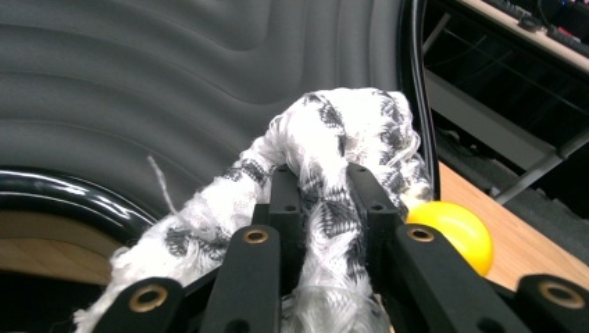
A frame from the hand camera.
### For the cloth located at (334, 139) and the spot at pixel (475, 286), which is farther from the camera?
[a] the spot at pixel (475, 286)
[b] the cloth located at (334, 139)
[b] the cloth located at (334, 139)

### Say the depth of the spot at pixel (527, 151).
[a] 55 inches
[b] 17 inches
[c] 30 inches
[a] 55 inches

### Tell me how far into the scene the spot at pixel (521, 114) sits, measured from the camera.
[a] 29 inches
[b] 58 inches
[b] 58 inches

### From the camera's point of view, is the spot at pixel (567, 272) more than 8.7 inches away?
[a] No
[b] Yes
[b] Yes

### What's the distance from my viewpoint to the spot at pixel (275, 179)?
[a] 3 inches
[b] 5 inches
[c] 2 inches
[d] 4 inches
[d] 4 inches

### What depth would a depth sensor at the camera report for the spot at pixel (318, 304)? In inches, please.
3 inches.

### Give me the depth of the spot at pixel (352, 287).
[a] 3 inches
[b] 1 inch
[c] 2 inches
[a] 3 inches

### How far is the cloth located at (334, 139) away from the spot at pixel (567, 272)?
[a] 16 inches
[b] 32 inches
[a] 16 inches

